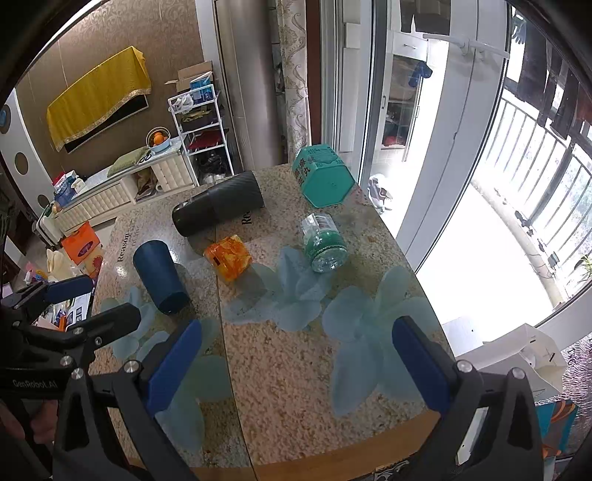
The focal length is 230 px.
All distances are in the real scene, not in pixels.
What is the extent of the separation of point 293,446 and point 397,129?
2.128 m

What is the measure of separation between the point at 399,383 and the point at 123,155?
231.2cm

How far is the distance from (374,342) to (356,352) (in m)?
0.031

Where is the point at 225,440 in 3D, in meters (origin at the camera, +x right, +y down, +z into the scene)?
(-0.101, 0.258, 0.220)

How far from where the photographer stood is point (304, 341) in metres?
0.308

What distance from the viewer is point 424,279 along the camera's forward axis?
2.863 feet

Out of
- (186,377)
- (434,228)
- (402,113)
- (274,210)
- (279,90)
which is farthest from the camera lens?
(402,113)

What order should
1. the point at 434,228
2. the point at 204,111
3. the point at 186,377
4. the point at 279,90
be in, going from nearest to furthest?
the point at 186,377 → the point at 434,228 → the point at 204,111 → the point at 279,90

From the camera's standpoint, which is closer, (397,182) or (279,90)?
(279,90)

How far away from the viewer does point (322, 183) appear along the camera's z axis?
414 millimetres

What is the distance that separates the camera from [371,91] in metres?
0.799

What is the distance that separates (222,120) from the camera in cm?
142.4

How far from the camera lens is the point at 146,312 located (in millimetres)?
337

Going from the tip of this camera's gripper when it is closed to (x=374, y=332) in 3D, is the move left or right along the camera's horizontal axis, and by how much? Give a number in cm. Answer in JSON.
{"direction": "right", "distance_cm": 11.1}

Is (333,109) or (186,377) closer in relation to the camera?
(186,377)

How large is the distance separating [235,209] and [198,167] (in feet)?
5.159

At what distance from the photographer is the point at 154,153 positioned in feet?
4.591

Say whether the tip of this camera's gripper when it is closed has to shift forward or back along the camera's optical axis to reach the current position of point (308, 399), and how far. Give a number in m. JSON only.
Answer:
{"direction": "forward", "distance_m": 0.128}

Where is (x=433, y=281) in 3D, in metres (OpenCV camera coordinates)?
(0.575, 0.125, 0.843)

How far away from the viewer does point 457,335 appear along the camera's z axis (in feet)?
1.639

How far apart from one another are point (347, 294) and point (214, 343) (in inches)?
8.68

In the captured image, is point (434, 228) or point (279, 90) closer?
point (434, 228)

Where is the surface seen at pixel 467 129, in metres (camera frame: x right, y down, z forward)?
(0.444, -0.321, 0.406)

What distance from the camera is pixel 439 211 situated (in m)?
0.638

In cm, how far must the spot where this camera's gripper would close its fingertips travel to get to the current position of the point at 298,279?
23.9

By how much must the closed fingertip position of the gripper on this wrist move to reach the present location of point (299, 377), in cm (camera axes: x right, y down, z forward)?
(-0.1, 13.5, 14.8)

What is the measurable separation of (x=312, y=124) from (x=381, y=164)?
0.764 m
